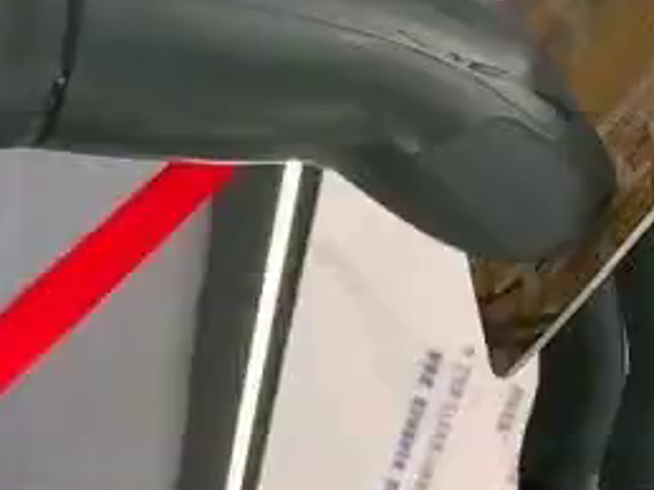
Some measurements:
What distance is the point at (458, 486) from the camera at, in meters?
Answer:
3.68 m.
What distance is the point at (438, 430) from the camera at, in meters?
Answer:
3.64 m.
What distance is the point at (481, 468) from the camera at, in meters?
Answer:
3.63 m.
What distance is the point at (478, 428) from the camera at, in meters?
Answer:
3.59 m.
